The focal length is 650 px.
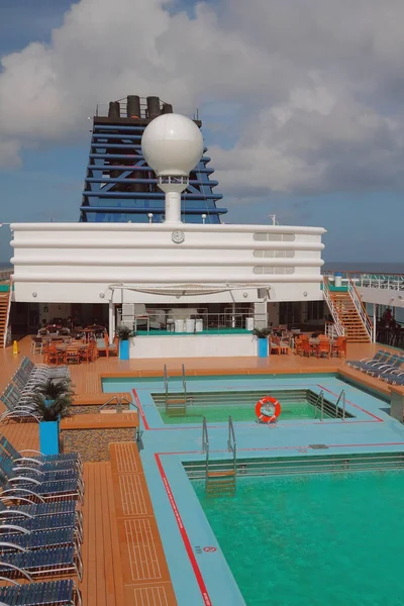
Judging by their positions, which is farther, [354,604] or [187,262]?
[187,262]

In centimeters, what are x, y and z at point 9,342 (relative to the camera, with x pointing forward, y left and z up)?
(2273, 675, -140)

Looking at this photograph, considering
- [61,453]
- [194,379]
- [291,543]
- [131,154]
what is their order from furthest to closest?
1. [131,154]
2. [194,379]
3. [61,453]
4. [291,543]

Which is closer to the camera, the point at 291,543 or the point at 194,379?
the point at 291,543

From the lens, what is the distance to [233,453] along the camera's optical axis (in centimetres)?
1039

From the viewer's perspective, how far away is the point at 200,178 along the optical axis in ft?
104

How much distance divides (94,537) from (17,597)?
5.88 ft

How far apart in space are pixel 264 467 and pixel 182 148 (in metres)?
14.5

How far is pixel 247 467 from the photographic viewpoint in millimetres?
10547

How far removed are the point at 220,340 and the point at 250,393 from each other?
4748mm

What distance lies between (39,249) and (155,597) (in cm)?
1751

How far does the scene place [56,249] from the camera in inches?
865

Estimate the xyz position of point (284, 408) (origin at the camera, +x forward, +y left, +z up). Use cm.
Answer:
(1531, -194, -249)

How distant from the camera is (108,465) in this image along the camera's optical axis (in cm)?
989

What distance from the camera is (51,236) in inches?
862

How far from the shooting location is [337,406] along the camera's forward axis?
1426 centimetres

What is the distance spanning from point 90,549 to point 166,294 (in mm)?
15158

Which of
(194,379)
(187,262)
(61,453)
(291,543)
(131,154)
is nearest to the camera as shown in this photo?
(291,543)

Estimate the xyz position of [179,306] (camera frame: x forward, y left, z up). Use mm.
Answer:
(25469, 893, -139)

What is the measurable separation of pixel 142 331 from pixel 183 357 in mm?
1559

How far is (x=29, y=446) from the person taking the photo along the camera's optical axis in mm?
10758

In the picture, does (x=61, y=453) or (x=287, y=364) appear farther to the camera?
(x=287, y=364)

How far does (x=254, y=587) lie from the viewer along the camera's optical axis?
7.00m
